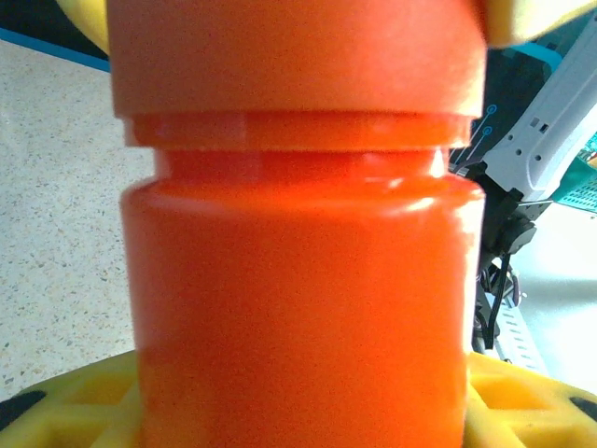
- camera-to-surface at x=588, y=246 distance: 66.3 cm
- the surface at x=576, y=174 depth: 68.4 cm
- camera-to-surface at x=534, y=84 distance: 61.6 cm
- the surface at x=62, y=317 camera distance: 28.6 cm
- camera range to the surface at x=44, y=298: 29.2 cm
